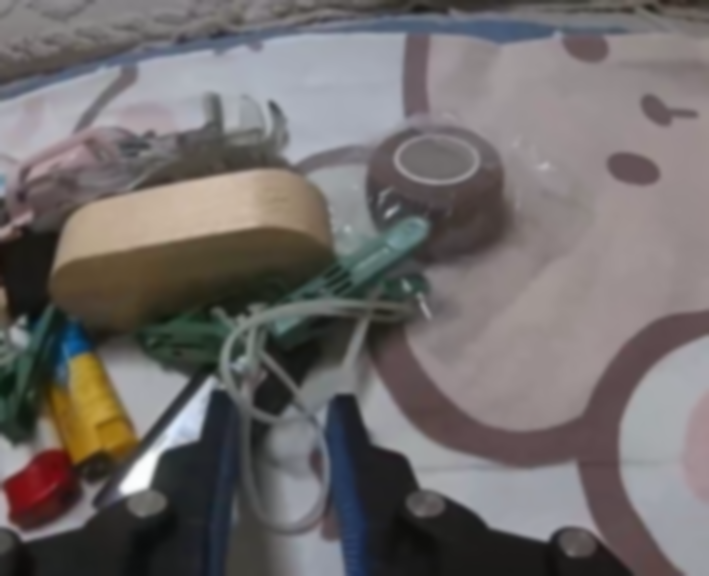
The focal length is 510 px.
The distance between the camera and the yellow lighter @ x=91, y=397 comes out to 0.127 m.
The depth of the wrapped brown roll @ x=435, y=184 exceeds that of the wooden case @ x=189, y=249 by 0.025 m.
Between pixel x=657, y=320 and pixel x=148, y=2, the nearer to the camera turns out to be pixel x=657, y=320.
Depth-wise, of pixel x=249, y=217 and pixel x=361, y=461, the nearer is pixel x=361, y=461.
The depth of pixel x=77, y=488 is 0.113 m.
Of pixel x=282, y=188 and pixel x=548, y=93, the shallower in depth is pixel x=282, y=188.
